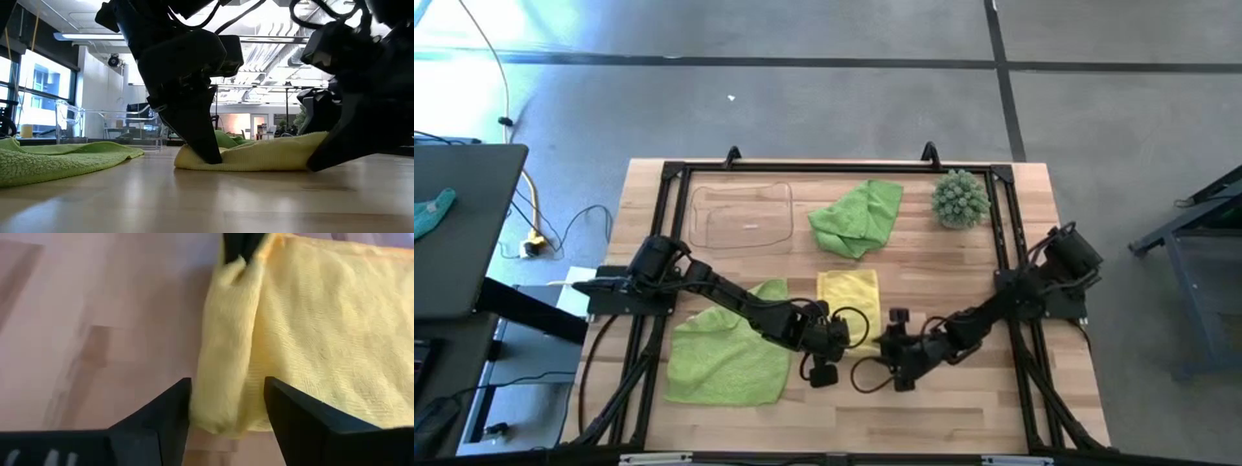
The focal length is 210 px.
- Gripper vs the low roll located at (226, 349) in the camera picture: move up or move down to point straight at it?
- Up
